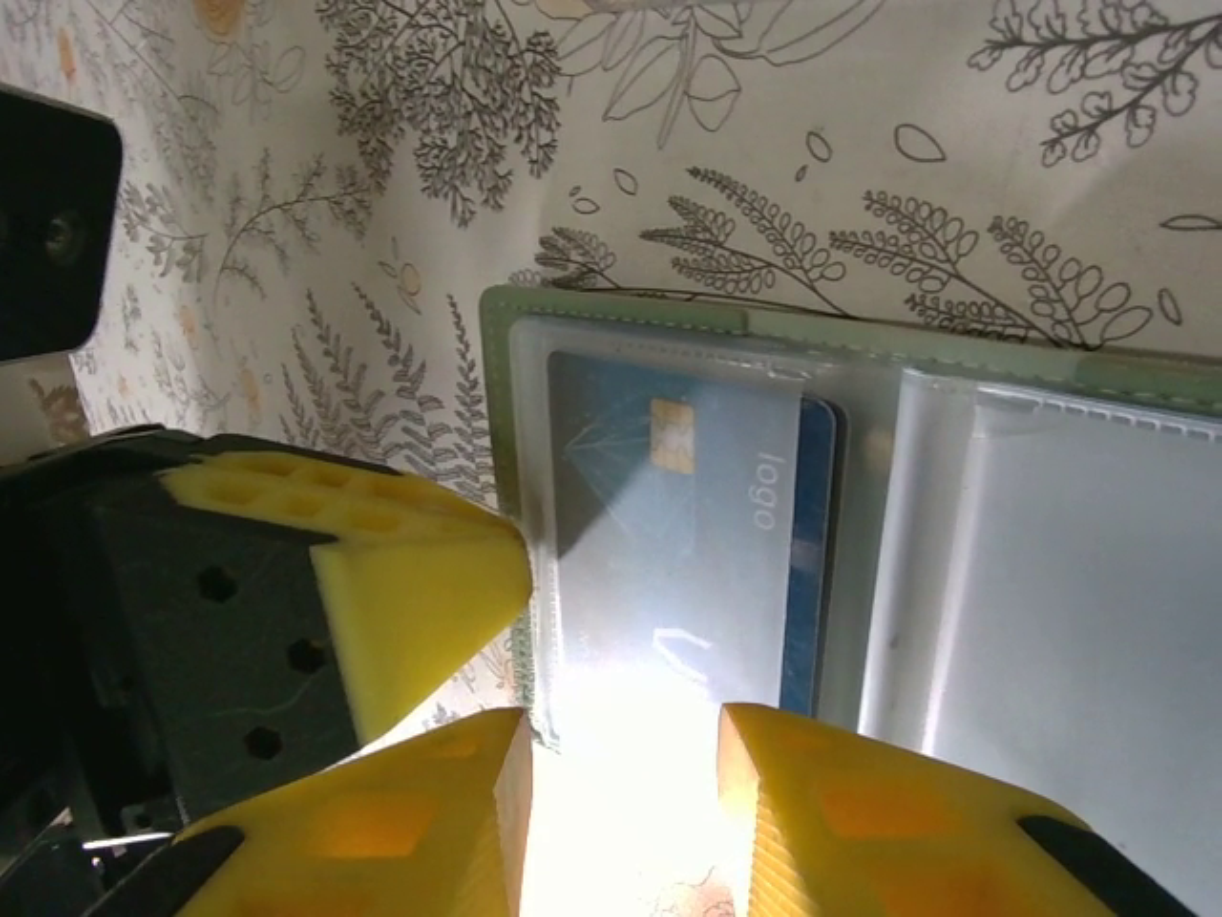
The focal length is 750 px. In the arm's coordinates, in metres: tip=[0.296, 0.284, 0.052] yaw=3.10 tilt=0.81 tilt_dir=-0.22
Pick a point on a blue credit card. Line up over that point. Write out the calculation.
Blue credit card: at (688, 533)
Spot straight below the gripper: (762, 649)
Offset right in the image ≈ -0.014 m
Offset up in the image ≈ 0.015 m
Image right, in the arm's axes = (cos(yaw), sin(yaw)) = (cos(3.10), sin(3.10)) = (-0.999, 0.042)
Image up, in the arm's axes = (-sin(yaw), cos(yaw)) = (-0.042, -0.999)
Move = offset right × image right + offset up × image up = -0.014 × (-0.999, 0.042) + 0.015 × (-0.042, -0.999) = (0.013, -0.016) m
New position = tip + move = (0.296, 0.284) + (0.013, -0.016) = (0.309, 0.268) m
Length of the move = √(0.013² + (-0.016)²) = 0.021 m
Lined up already (within 0.02 m)? 0.021 ≥ 0.02, so no
